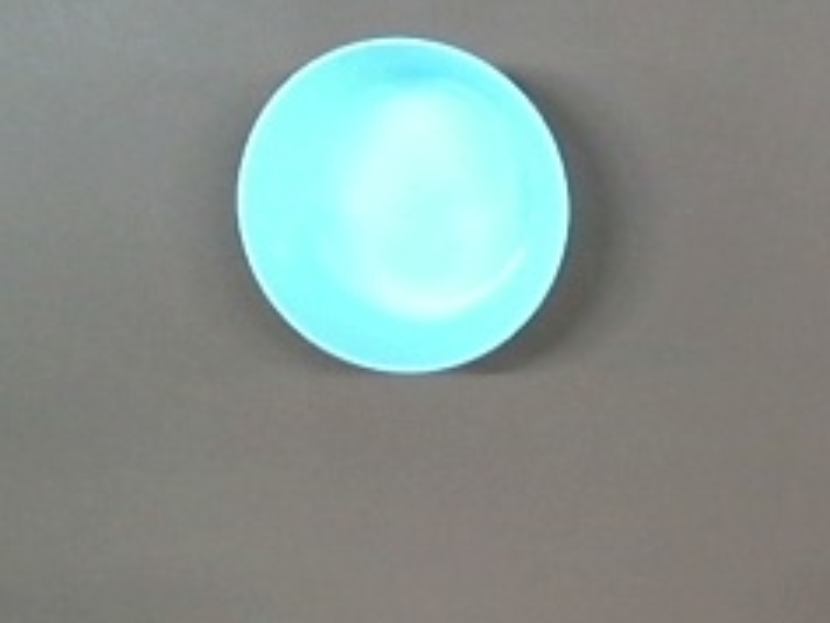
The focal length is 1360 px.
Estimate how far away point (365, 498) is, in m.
0.55
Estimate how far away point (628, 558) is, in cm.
55.5
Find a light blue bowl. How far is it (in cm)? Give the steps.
Location: (404, 204)
Edge pixels: (236, 204), (572, 204)
Size in the image = 572 - 236 = 336 px
Physical size ≈ 12.2 cm
Depth = focal length × physical size / size in the image = 1360 × 12.2 / 336 = 49.4 cm
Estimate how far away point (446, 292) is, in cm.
53.1
